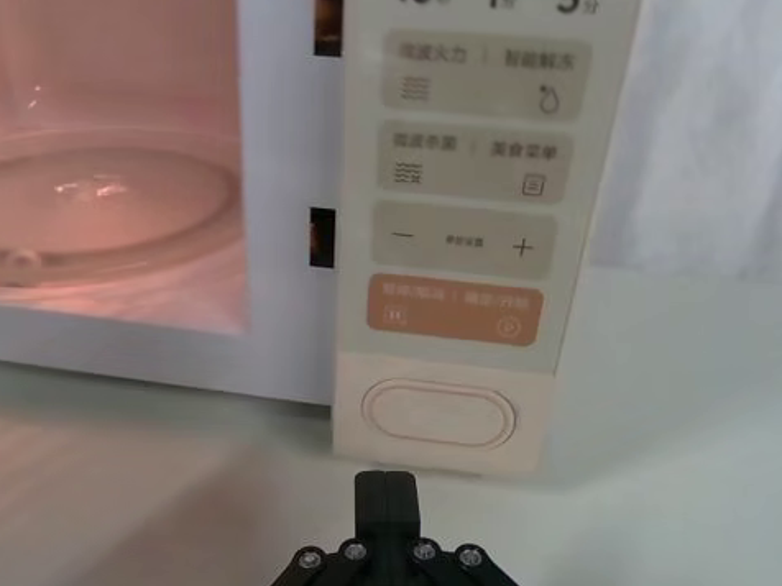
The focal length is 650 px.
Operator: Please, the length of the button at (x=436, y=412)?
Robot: approx. 0.058 m
